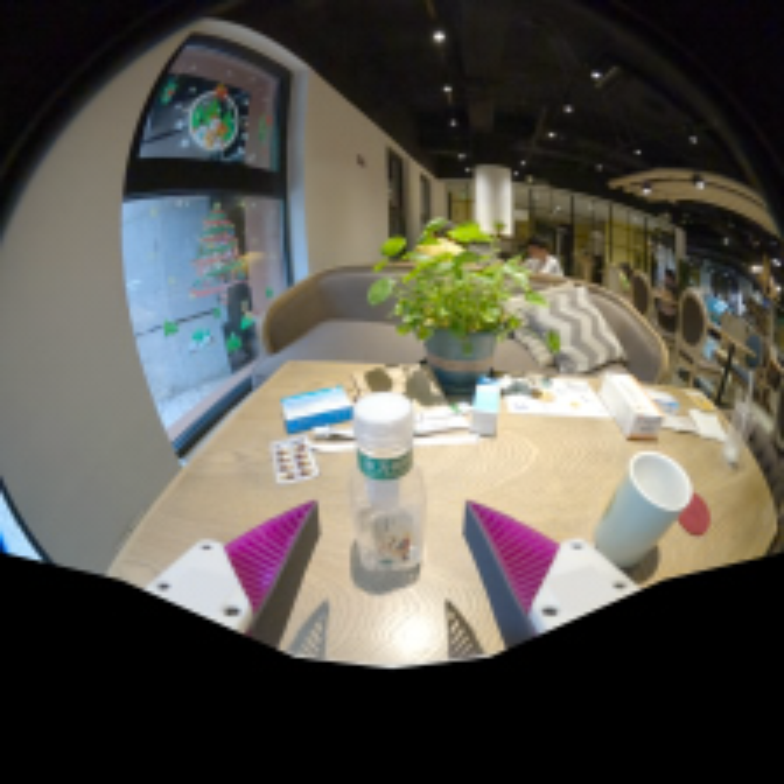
What does the bottle seen at <386, 491> measure across? Tell me briefly. -> 5.0cm wide.
